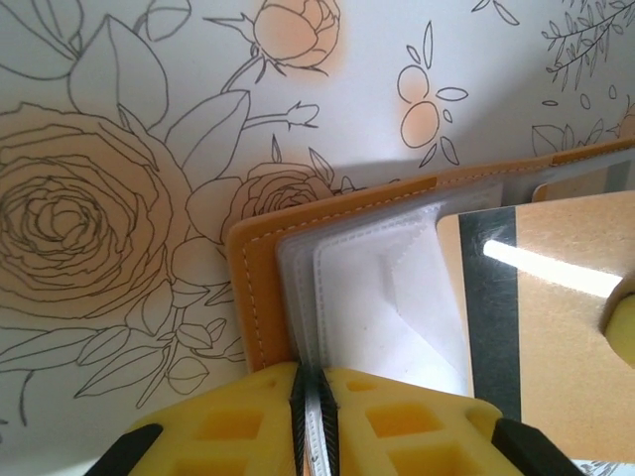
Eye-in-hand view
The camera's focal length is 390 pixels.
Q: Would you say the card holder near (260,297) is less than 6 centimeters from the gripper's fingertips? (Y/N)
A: Y
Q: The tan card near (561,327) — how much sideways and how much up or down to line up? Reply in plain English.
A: Move 6.0 centimeters right and 0.8 centimeters up.
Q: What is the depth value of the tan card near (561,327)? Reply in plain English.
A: 9.8 centimeters or so.
